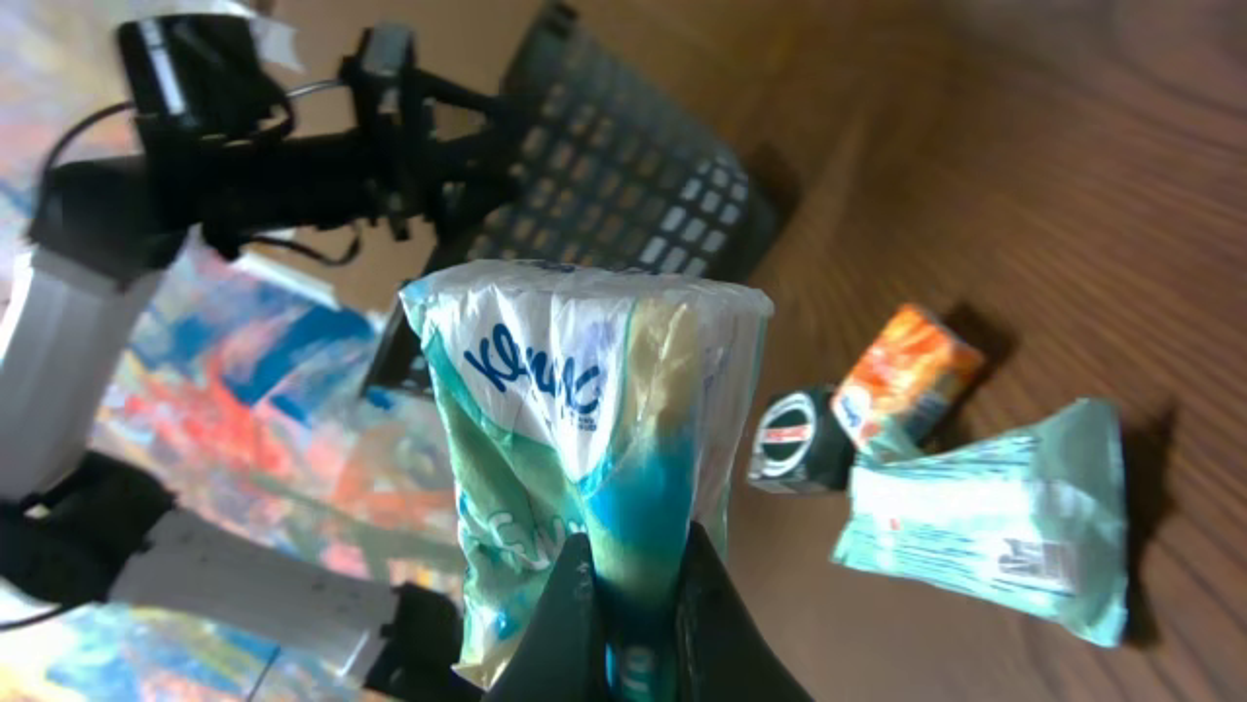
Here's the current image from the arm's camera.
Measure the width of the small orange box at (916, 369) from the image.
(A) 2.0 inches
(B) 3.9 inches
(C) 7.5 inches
(A) 2.0 inches
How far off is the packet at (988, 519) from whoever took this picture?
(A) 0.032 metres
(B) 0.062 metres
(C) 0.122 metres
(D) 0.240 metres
(D) 0.240 metres
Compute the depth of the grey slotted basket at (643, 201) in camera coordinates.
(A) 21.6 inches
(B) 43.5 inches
(A) 21.6 inches
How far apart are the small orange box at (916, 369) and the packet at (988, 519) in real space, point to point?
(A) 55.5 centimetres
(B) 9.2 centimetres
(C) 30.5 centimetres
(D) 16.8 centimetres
(B) 9.2 centimetres
